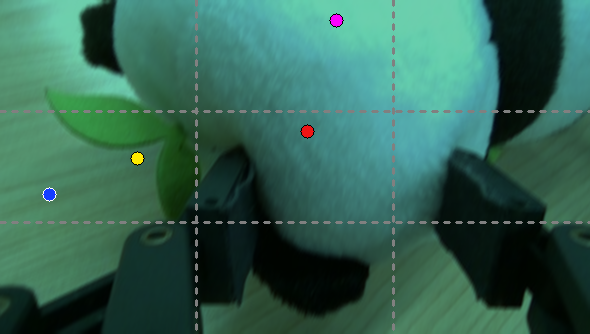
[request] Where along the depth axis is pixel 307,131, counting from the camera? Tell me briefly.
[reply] Pixel 307,131 has a depth from the camera of 8.8 cm.
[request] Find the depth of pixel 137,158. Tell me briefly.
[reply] The picture puts pixel 137,158 at a depth of 16.3 cm.
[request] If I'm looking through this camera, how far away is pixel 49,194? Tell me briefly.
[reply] Pixel 49,194 has a depth from the camera of 14.4 cm.
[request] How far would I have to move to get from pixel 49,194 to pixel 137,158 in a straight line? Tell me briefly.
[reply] The straight-line distance between pixel 49,194 and pixel 137,158 is 3.6 cm.
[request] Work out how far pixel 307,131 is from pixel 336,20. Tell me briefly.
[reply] Straight-line distance, pixel 307,131 to pixel 336,20: 2.8 cm.
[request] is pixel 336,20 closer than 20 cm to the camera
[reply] yes
